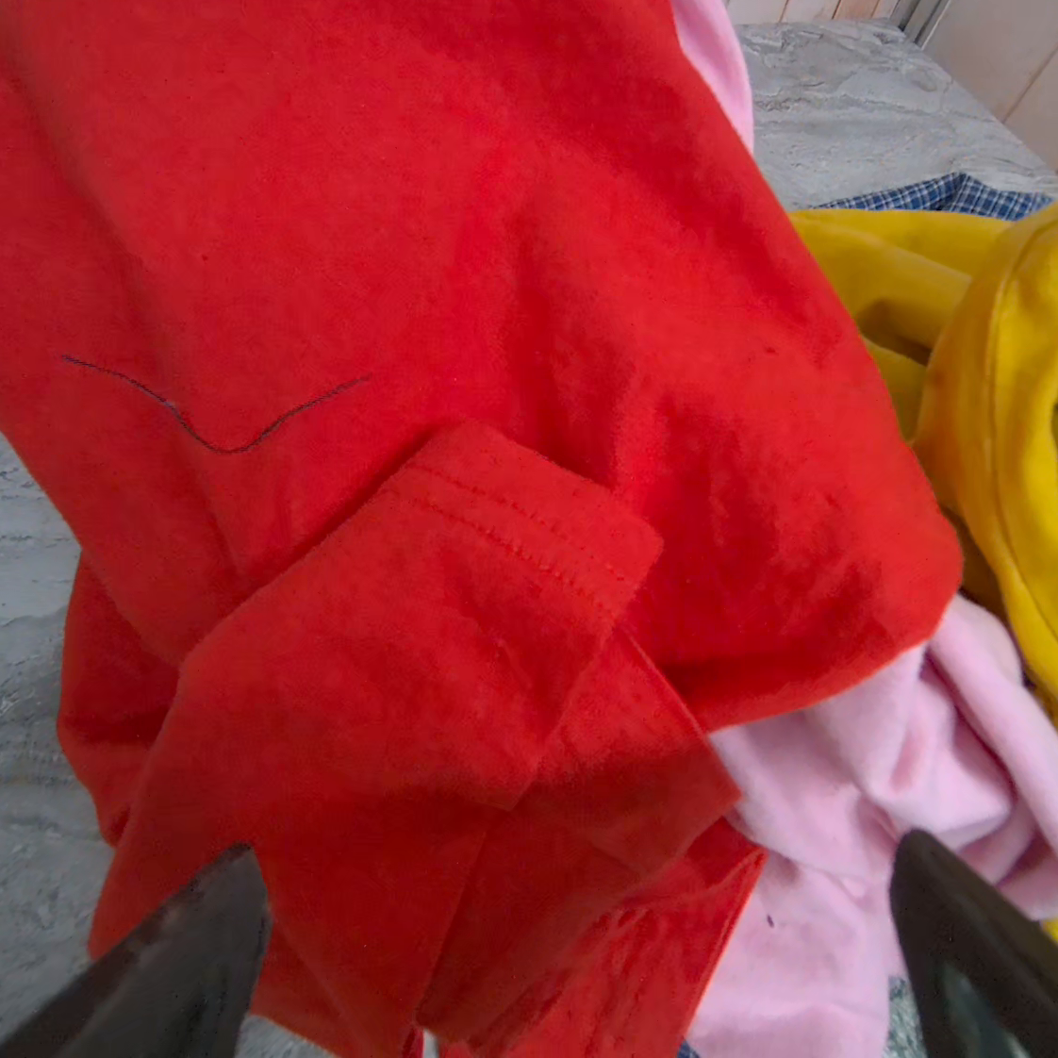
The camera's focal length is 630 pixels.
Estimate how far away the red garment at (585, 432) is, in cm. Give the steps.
True size ≈ 18.0 cm
Edges: (83, 558), (868, 361)
Size in the image = √((868 - 83)² + (558 - 361)²) = 809 px
Distance = focal length · true size / size in the image = 630 · 18.0 / 809 = 14.0 cm
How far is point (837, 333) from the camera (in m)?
0.132
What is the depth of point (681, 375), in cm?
12.4
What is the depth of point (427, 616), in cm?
11.4
